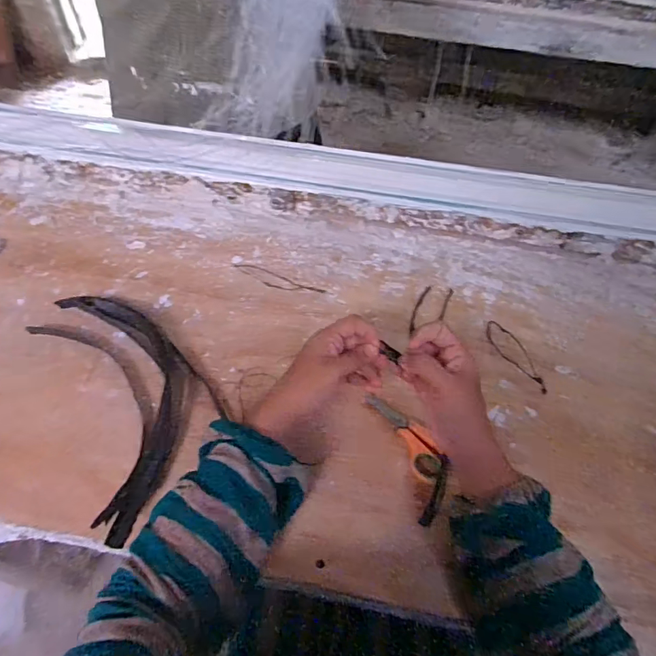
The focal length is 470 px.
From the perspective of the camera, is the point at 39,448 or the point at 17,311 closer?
the point at 39,448

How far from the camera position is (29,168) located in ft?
2.322

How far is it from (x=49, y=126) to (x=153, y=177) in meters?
0.192

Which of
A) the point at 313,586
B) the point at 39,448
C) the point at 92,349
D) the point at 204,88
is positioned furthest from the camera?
the point at 204,88

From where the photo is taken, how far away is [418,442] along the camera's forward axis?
1.592 feet

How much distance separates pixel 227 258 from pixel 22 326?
261 millimetres

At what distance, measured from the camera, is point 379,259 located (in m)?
0.646

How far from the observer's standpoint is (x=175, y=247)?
64.6cm

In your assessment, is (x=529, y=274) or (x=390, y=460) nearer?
(x=390, y=460)

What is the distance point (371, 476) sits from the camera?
47.4cm

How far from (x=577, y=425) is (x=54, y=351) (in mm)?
601

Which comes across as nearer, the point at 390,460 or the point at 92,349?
the point at 390,460

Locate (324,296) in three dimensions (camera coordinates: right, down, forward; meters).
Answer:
(-0.005, -0.039, 0.606)

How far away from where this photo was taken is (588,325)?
613 mm

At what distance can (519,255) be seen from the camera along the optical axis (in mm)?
670

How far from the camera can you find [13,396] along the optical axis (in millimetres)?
493

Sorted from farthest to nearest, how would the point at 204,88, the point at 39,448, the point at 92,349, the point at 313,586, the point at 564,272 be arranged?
the point at 204,88 > the point at 564,272 > the point at 92,349 > the point at 39,448 > the point at 313,586

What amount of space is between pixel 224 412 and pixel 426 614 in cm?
26.7

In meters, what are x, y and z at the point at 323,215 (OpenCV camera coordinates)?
(-0.007, -0.163, 0.689)

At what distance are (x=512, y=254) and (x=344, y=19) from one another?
946 mm

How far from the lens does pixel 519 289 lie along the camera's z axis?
0.637m

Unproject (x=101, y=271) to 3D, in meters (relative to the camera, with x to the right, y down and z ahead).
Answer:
(-0.299, -0.074, 0.609)

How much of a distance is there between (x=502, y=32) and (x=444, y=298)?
3.274ft
